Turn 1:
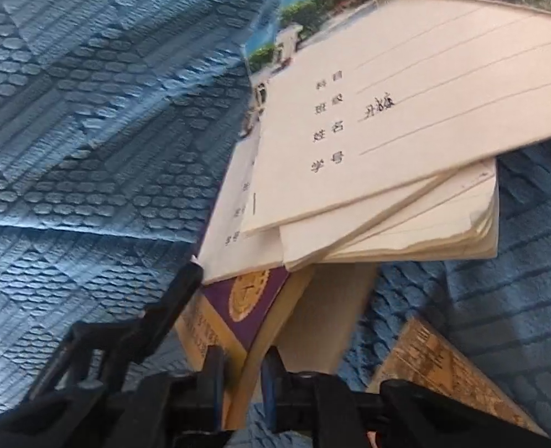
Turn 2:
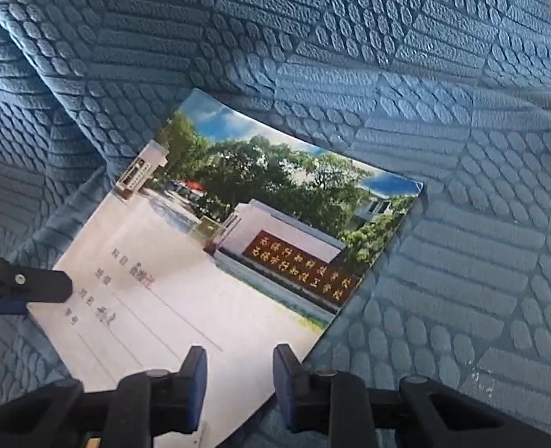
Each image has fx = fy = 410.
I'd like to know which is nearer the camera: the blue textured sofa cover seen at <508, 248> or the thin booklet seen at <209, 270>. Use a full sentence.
Weighing the blue textured sofa cover seen at <508, 248> against the thin booklet seen at <209, 270> for camera distance, the nearer is the blue textured sofa cover.
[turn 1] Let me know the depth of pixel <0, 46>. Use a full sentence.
Looking through the camera, pixel <0, 46> is about 19.2 cm away.
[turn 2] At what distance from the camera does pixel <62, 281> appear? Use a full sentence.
Looking through the camera, pixel <62, 281> is about 21.6 cm away.
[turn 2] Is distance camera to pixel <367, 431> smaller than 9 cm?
yes
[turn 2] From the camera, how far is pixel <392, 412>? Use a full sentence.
Pixel <392, 412> sits 8.4 cm from the camera.
